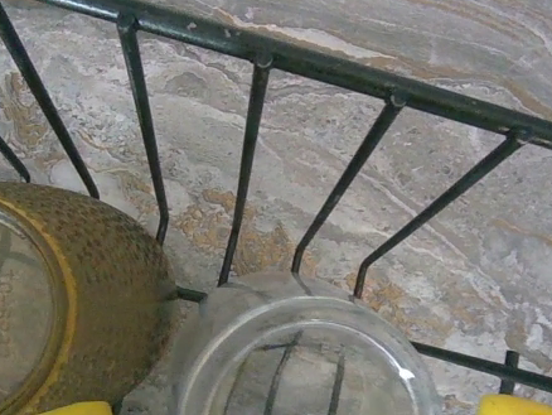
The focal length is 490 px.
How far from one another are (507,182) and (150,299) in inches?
6.40

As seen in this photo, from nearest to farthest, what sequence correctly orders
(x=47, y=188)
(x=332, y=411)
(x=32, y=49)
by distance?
(x=47, y=188)
(x=332, y=411)
(x=32, y=49)

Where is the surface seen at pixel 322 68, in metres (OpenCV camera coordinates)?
(0.008, -0.025, 0.091)

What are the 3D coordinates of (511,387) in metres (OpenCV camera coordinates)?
(0.101, 0.077, 0.202)

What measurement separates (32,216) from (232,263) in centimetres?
10.8

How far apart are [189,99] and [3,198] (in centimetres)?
11.9

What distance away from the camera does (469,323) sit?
20.7 cm

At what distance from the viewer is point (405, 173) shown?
214 mm

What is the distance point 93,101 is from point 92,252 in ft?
0.365

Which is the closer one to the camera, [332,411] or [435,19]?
[332,411]

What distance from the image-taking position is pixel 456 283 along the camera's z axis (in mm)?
209

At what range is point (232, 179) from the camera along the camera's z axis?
0.206 m

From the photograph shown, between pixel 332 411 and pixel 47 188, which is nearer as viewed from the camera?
pixel 47 188

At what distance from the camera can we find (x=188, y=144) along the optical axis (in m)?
0.207

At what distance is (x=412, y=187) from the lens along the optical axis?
21.3 cm

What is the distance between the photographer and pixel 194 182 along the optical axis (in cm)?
20.5

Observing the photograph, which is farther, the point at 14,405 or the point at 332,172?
the point at 332,172

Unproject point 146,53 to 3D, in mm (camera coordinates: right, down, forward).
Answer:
(-54, -64, 211)

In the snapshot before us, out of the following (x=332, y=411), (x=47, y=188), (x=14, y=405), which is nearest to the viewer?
(x=14, y=405)

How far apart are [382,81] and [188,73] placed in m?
0.137

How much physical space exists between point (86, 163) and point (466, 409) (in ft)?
0.618

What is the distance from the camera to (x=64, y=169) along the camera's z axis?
201 millimetres

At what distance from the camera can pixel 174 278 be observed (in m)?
0.195
